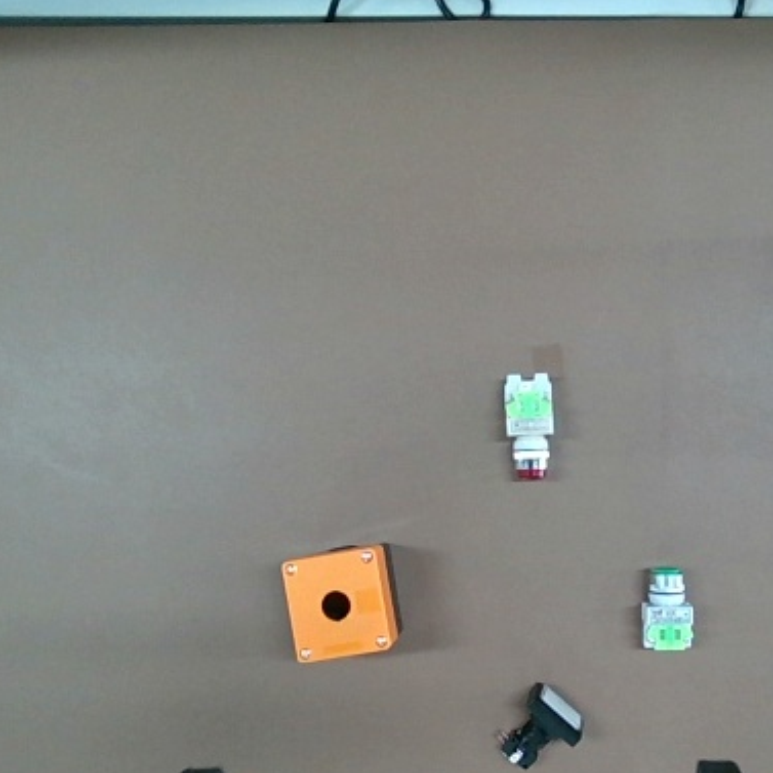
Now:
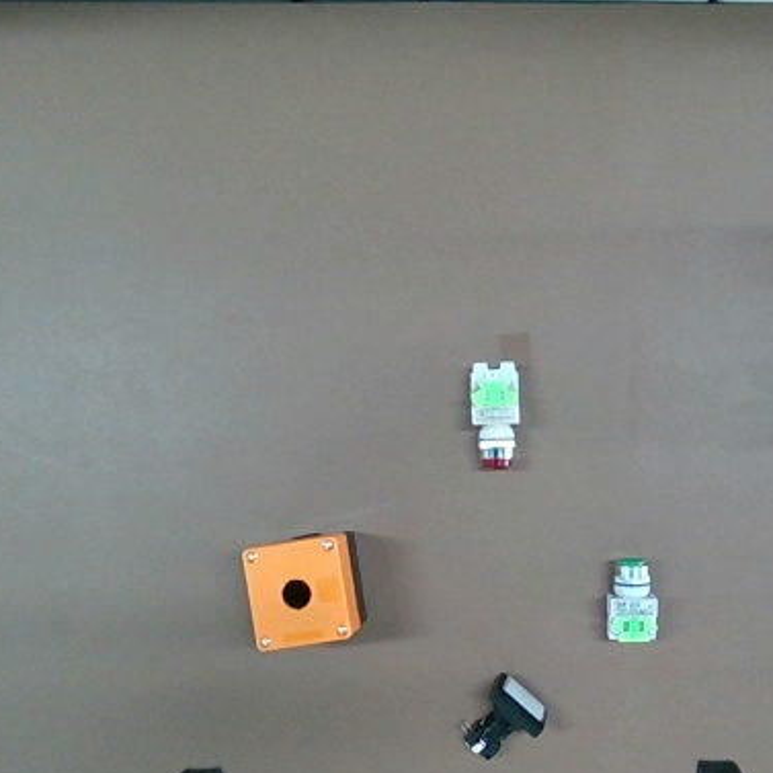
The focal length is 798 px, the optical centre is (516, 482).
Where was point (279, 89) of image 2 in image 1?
[312, 107]
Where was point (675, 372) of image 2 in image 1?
[707, 381]
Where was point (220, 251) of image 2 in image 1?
[255, 267]
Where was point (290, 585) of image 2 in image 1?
[329, 597]
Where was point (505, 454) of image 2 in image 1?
[539, 464]
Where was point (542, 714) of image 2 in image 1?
[579, 723]
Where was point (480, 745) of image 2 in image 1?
[517, 755]
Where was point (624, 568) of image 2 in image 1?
[659, 577]
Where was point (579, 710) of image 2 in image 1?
[616, 719]
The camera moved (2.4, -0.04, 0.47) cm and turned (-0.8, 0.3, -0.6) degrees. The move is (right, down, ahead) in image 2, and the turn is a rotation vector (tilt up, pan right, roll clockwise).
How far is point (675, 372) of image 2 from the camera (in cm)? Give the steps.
Same point in image 1: (707, 381)
Lens distortion: small
Corrected for the turn = (707, 381) rotated by (0.8, -0.3, 0.6) degrees = (704, 372)
Shift in x = 704 - 675 = 29 px
Pixels from centre = 704 - 516 = 188 px
Depth = (focal length * move right - pixels from centre * move ahead) / shift = (798 * 2.4 - 188 * 0.47) / 29 = (1915.2 - 88.36) / 29 = 1826.84 / 29 = 63.0 cm
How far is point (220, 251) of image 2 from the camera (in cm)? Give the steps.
Same point in image 1: (255, 267)
Lens distortion: small
Corrected for the turn = (255, 267) rotated by (0.8, -0.3, 0.6) degrees = (252, 252)
Shift in x = 252 - 220 = 32 px
Pixels from centre = 252 - 516 = -264 px
Depth = (focal length * move right - pixels from centre * move ahead) / shift = (798 * 2.4 - (-264) * 0.47) / 32 = (1915.2 - (-124.08)) / 32 = 2039.28 / 32 = 63.7 cm
